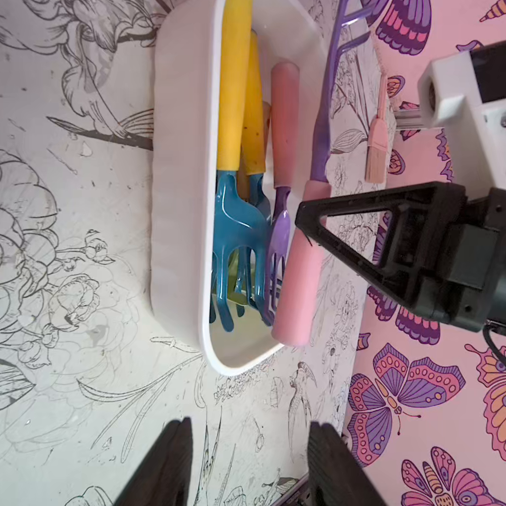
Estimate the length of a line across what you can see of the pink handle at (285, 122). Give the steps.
Physical size ≈ 10.2 cm
Opposite edges: (285, 61), (285, 186)
Apparent size = 186 − 61 = 125 px
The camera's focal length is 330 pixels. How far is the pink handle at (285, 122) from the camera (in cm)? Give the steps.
Distance = focal length × physical size ÷ apparent size = 330 × 10.2 ÷ 125 = 26.9 cm
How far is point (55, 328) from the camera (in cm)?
18.8
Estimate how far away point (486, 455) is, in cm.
63.1
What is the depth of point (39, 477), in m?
0.192
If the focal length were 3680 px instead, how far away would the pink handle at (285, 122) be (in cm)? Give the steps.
Distance = focal length × physical size ÷ apparent size = 3680 × 10.2 ÷ 125 = 300.3 cm
